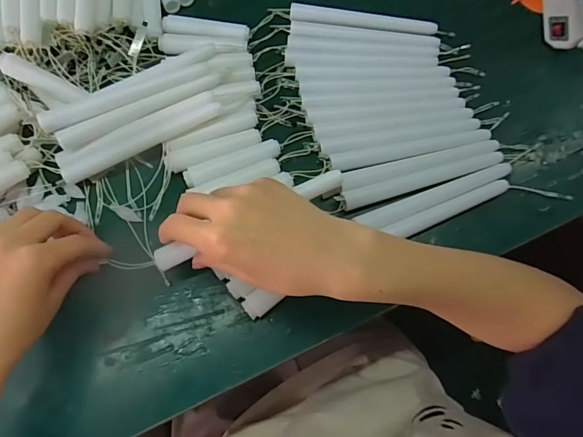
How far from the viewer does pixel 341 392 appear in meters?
0.521

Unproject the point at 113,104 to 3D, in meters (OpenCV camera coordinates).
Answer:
(-0.160, -0.101, 0.352)

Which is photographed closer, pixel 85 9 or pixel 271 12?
pixel 85 9

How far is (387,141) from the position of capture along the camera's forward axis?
15.06 inches

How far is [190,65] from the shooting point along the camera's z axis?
36.6 cm

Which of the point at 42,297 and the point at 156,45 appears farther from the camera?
the point at 156,45

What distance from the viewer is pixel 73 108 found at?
1.127 feet

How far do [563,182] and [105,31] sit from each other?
1.482ft

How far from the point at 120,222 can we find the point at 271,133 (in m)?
0.158

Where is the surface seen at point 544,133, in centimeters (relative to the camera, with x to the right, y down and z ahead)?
(22.7, -7.8, 38.5)

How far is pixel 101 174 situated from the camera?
366 mm

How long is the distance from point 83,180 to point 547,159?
0.415 meters

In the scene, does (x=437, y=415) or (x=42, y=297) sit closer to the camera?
(x=42, y=297)

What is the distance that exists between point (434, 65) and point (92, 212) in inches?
13.75

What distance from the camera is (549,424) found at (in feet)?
0.882

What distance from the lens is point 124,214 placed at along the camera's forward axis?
0.355 m

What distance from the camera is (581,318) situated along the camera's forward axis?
0.284 m

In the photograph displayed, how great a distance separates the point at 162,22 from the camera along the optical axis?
0.406 meters

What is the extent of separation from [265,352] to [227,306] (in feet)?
0.155

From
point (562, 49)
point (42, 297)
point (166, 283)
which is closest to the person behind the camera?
point (42, 297)

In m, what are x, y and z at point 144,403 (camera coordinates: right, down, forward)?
(-0.112, 0.139, 0.311)

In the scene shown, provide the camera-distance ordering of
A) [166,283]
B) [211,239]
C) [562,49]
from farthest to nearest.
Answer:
[562,49], [166,283], [211,239]

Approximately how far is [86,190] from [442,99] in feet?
1.114
